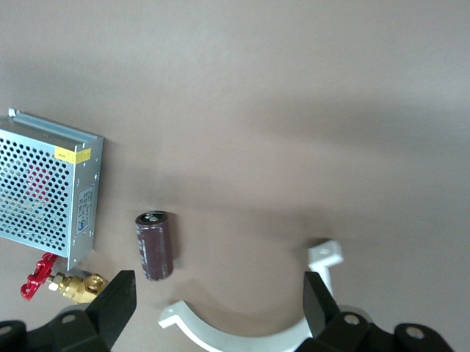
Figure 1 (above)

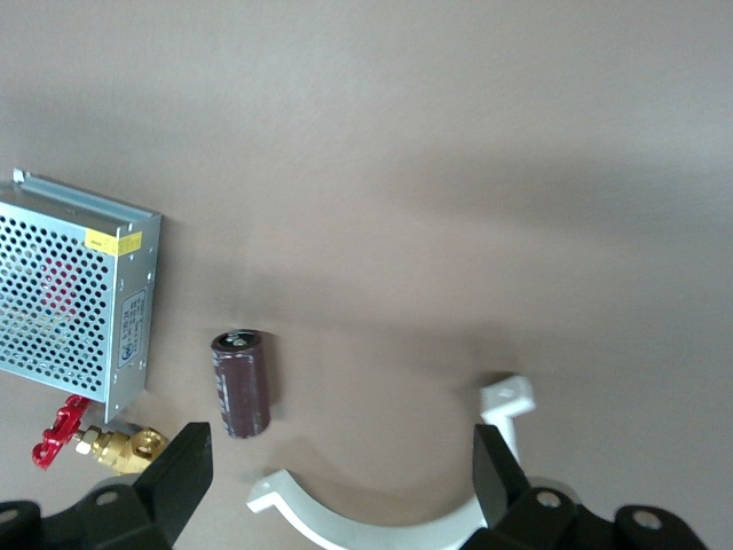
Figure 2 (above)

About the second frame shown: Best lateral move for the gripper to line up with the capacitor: left.
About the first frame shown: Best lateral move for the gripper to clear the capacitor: right.
